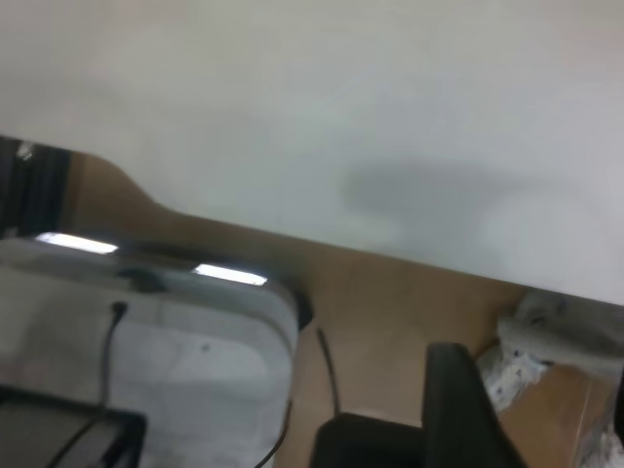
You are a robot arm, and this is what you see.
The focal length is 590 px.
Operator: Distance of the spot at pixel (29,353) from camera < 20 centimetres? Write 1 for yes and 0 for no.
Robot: 0
